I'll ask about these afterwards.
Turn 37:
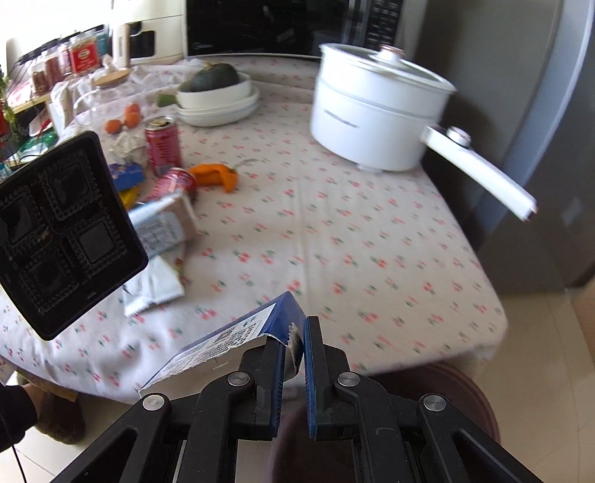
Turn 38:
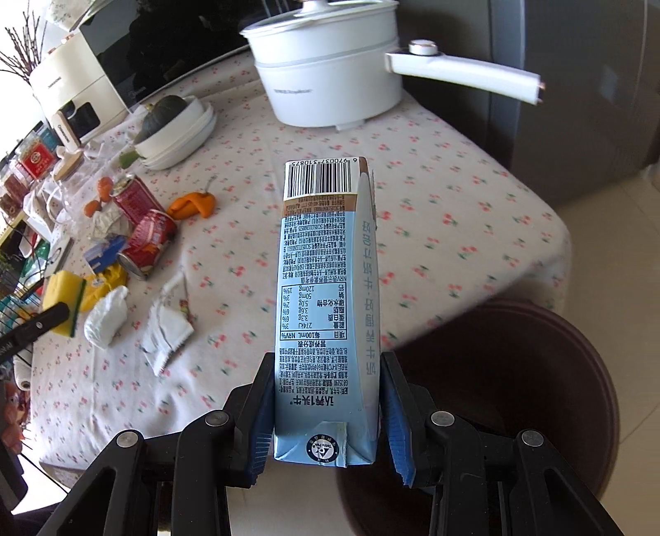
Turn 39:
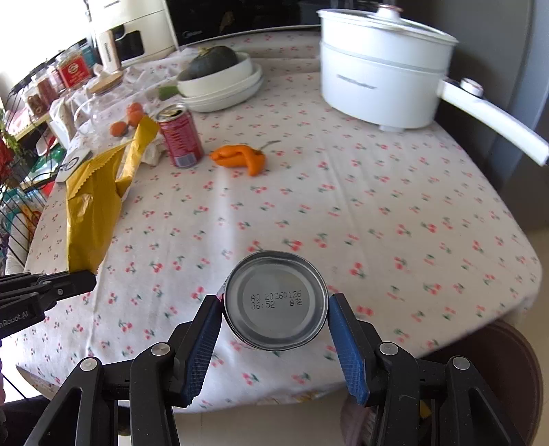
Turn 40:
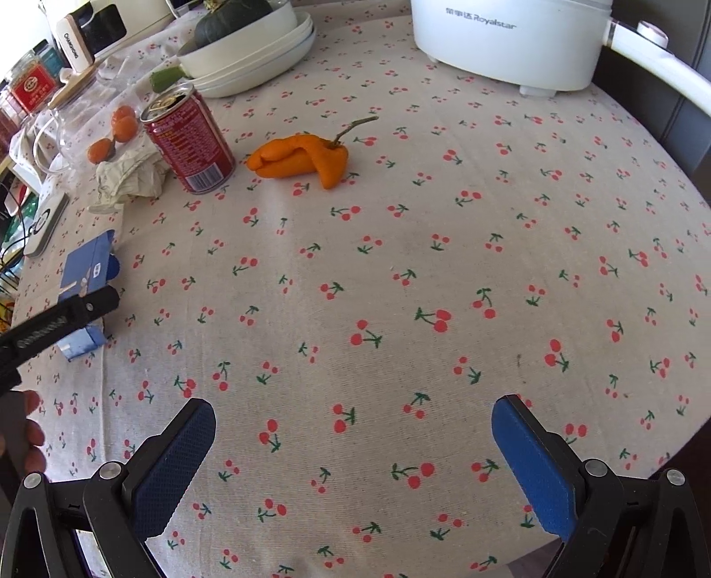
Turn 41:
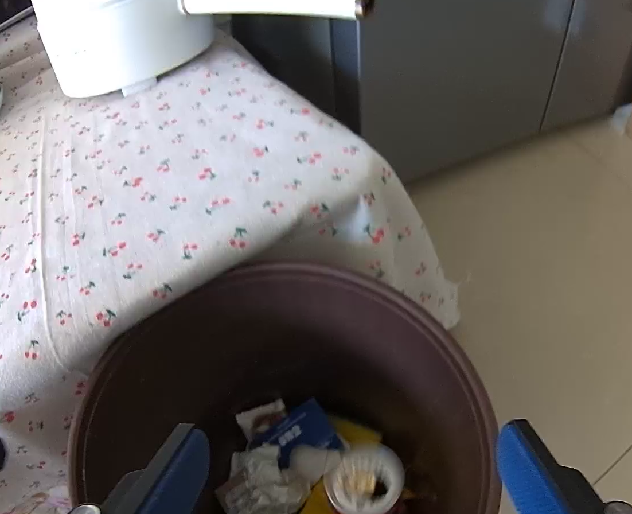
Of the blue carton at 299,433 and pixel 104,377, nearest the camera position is pixel 104,377.
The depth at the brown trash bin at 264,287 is 28 cm.
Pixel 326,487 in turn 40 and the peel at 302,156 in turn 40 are 20 cm apart.
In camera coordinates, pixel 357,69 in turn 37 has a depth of 30 cm.
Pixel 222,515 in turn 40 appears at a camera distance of 14 cm.
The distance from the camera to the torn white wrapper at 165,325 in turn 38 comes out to 26 cm.
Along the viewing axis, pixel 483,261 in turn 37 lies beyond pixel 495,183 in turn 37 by 15 cm.
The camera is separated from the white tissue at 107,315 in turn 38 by 26 cm.
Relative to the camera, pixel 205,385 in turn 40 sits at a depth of 17 cm.
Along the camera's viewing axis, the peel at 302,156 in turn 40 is 19 cm out.
